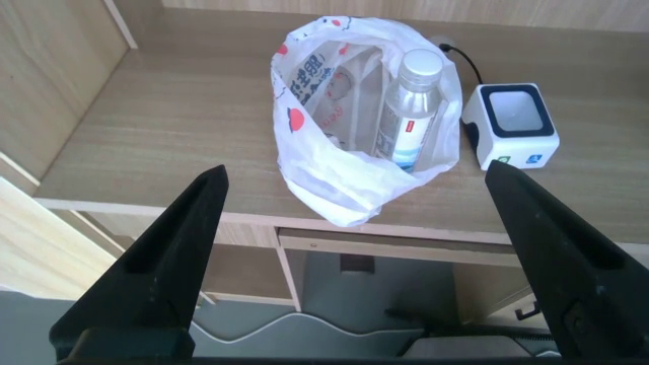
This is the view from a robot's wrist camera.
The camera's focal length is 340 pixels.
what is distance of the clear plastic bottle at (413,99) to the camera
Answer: 32.1 cm
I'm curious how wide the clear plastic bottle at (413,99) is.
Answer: 5.2 cm
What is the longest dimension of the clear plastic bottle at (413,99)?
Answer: 12.1 cm
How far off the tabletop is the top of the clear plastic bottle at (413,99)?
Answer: 19.7 cm
